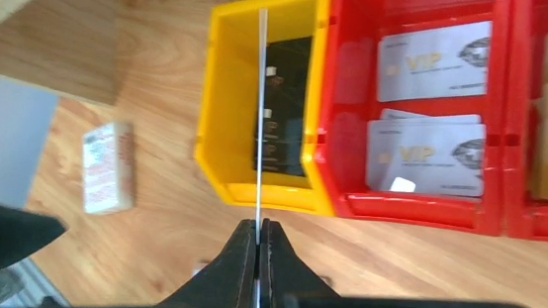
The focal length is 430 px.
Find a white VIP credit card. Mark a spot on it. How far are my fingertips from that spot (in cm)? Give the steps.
Where the fingertips would meet: pixel (240, 229), depth ~ 14.9 cm
White VIP credit card: pixel (432, 60), depth ~ 33.8 cm
Forward = object depth - fingertip depth = 33.8 - 14.9 = 18.9 cm
Right of the fingertips ~ 14.6 cm
Down from the fingertips ~ -11.1 cm
Distance = sqrt(forward**2 + right**2 + down**2) = sqrt(18.9**2 + 14.6**2 + (-11.1)**2) = 26.3 cm
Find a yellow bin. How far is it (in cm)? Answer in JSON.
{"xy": [298, 7], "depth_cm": 35.0}
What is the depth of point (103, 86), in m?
0.58
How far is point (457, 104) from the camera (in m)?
0.33
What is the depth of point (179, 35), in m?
0.53
